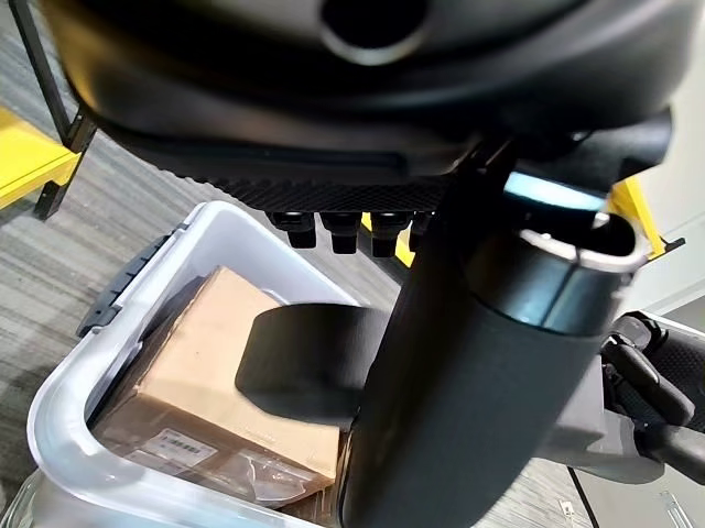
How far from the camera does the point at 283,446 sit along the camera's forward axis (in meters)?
0.432

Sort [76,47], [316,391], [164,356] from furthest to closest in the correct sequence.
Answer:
[164,356], [316,391], [76,47]

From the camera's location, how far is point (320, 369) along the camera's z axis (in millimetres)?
130

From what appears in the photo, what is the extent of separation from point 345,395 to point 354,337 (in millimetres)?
23

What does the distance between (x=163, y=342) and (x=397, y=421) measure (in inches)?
15.81

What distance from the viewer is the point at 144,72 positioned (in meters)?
0.045

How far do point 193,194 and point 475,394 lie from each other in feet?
3.704

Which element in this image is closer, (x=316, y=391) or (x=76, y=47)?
(x=76, y=47)

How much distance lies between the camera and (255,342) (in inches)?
6.05

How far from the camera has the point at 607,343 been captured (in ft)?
0.681

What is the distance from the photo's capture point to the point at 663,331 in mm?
221

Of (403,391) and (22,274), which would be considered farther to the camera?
(22,274)

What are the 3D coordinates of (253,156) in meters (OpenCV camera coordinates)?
(-0.019, -0.020, 0.055)

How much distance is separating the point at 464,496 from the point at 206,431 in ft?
1.316

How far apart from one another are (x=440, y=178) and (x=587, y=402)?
15.3 cm

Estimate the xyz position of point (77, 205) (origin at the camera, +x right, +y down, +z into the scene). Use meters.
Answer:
(-0.634, -0.157, 0.724)

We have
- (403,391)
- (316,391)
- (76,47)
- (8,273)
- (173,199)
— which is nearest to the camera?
(76,47)

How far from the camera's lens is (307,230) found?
0.139 meters

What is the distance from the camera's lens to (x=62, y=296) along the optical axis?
0.622 meters

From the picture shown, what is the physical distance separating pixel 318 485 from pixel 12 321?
22.72 inches

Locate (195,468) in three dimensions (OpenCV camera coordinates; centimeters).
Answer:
(-22.5, 24.8, 43.4)

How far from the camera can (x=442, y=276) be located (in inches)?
2.42
